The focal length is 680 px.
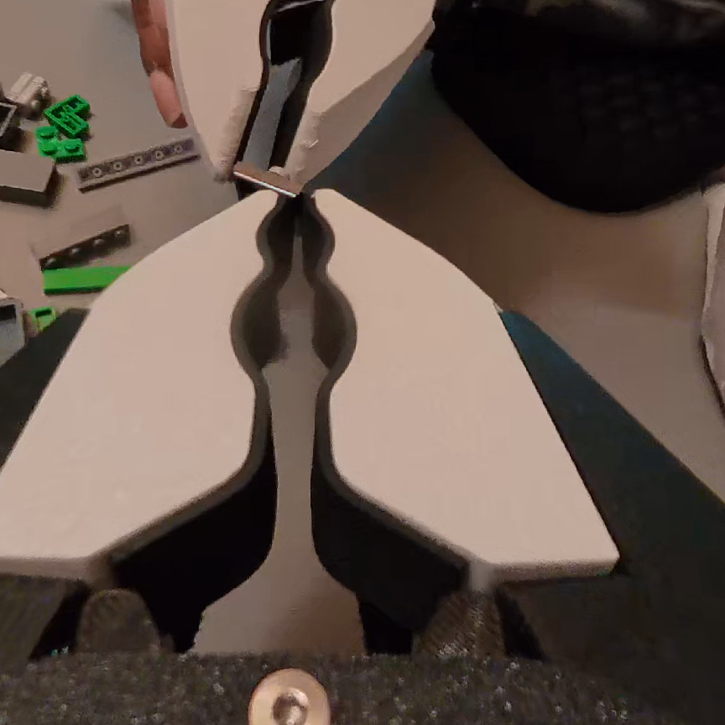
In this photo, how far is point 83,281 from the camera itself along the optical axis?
0.213m

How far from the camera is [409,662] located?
0.191 feet

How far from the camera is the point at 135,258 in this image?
226 mm

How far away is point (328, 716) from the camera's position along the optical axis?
0.055 m

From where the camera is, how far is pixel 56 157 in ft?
0.754

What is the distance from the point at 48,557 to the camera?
2.54 inches

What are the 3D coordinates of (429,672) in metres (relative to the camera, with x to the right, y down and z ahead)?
(0.005, 0.023, 0.057)

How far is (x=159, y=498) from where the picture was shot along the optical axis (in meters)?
0.070

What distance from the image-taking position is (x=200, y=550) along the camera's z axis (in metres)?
0.071

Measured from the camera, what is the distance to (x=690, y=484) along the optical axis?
78 millimetres

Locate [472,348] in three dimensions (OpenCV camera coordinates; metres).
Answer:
(0.014, -0.003, 0.091)
